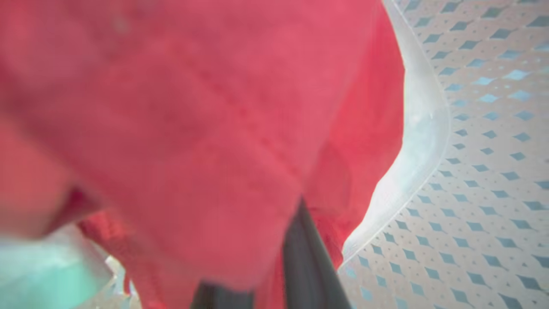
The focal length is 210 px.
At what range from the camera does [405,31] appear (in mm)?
133

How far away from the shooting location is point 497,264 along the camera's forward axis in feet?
0.309

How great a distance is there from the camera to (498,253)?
3.80 inches

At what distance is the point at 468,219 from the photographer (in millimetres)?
115

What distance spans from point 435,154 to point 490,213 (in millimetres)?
51

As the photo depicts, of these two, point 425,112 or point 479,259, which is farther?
point 425,112

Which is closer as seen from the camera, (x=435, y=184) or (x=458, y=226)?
(x=458, y=226)

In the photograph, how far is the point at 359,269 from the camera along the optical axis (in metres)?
0.137

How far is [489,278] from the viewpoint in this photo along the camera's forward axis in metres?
0.093

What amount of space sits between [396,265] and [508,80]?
12.2 cm

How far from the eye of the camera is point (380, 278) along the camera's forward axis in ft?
0.412

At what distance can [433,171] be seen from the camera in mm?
147

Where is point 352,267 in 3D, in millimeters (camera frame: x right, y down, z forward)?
(53, 82, 141)

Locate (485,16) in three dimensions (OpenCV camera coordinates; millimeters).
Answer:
(107, -67, 100)

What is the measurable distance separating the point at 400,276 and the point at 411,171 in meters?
0.075

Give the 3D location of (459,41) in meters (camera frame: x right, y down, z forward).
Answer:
(0.107, -0.062, 0.117)

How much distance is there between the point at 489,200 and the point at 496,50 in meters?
0.082

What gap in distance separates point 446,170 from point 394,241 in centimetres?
6.0

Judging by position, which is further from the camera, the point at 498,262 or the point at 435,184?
the point at 435,184

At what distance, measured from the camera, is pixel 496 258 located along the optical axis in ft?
0.315

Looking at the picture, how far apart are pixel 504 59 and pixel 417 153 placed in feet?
0.243

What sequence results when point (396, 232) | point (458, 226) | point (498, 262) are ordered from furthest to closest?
point (396, 232)
point (458, 226)
point (498, 262)

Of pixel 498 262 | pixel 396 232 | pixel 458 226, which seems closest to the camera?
pixel 498 262
